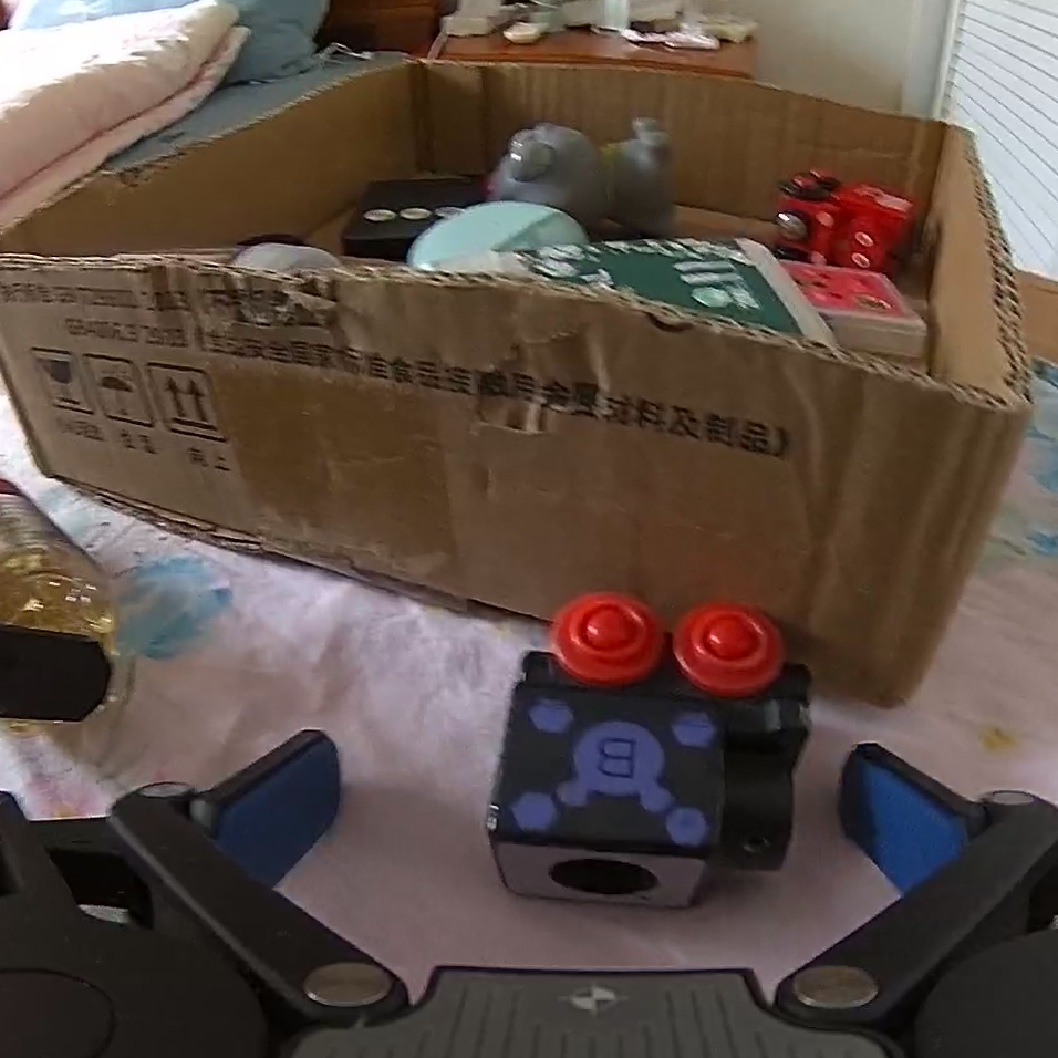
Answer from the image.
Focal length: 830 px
1. Toward the red toy car in the image: is the cardboard box at column 469, row 438 moved up or down?
up
2. Which way along the image's horizontal axis does the red toy car need to go to meet the cardboard box at column 469, row 438? Reply with left or right.
left
3. With the black cube toy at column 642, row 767 as the reference, is the cardboard box at column 469, row 438 to its left or right in the image?
left
4. would the red toy car travel farther from the camera or closer to it on its way to the cardboard box at column 469, row 438?
closer
5. The black cube toy is the target. Does the red toy car need to go farther from the camera or closer to it to reach it? Answer with one word.
closer
